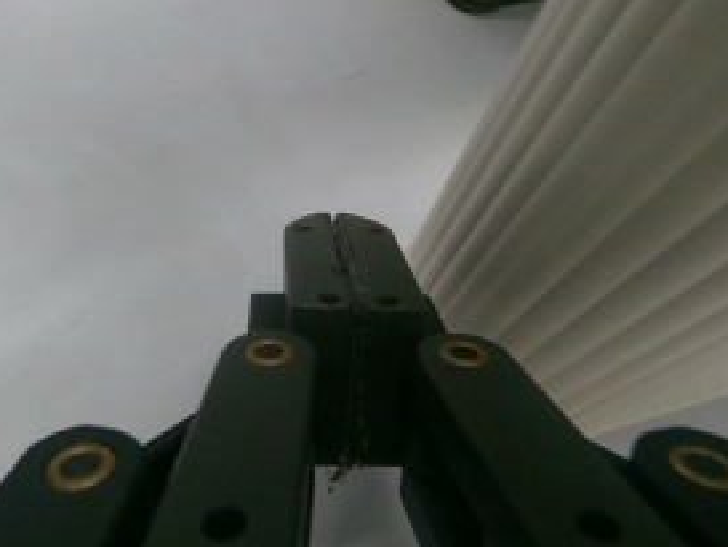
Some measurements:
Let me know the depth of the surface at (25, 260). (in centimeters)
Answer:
11.7
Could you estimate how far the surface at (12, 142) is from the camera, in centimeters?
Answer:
13.0
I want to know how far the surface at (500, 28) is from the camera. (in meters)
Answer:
0.182
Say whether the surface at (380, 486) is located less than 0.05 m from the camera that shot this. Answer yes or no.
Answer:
no
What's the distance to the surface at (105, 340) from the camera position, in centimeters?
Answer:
11.3
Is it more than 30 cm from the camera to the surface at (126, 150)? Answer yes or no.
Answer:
no
